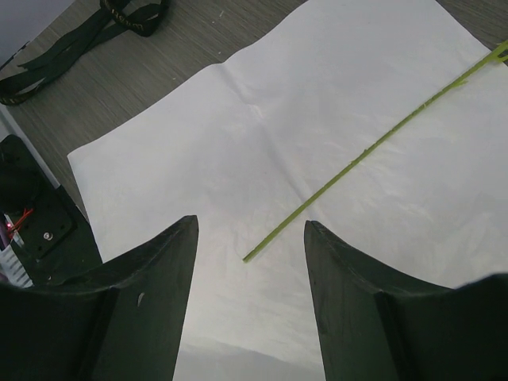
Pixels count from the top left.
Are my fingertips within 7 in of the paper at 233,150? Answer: No
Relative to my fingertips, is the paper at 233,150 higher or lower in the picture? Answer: Higher
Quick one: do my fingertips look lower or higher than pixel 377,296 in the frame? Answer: Higher
